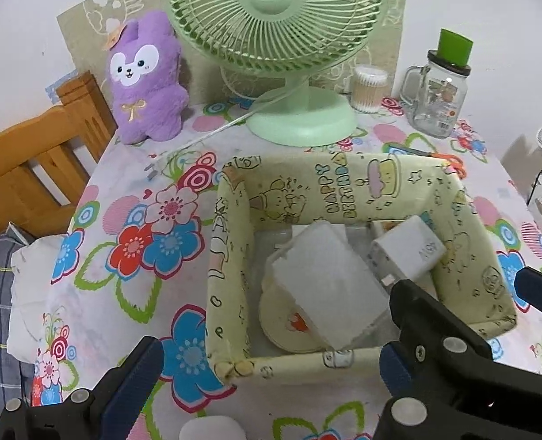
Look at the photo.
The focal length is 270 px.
Which one is more in the foreground, point (x=392, y=209) or point (x=97, y=61)?
A: point (x=392, y=209)
B: point (x=97, y=61)
Answer: A
So is point (x=105, y=198) further from the camera than 80 centimeters, would you say?
A: Yes
B: No
Answer: B
Where along the depth axis is point (x=125, y=349), counting from the camera?
A: 21.4 centimeters
B: 35.8 centimeters
Answer: A
